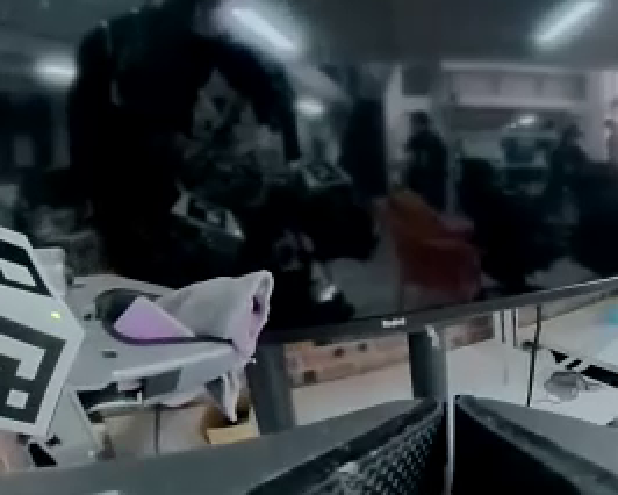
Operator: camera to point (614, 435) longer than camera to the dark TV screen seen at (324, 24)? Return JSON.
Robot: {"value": false}
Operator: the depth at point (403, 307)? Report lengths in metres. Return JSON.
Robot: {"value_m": 0.312}
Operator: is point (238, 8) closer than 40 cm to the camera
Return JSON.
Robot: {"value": true}
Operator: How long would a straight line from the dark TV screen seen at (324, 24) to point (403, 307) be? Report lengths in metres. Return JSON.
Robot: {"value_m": 0.263}
